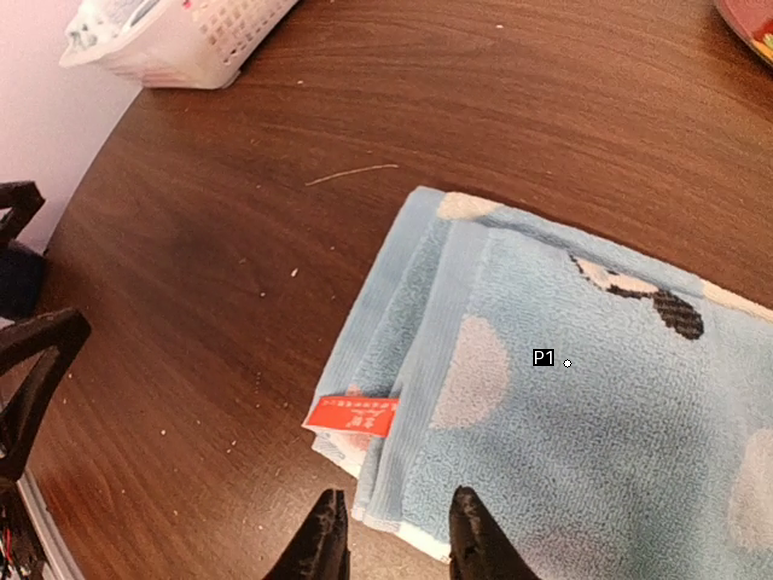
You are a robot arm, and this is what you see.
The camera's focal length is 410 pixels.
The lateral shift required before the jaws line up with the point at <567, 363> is 6 centimeters right.
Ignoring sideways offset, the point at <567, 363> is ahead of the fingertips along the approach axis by 4 centimeters.
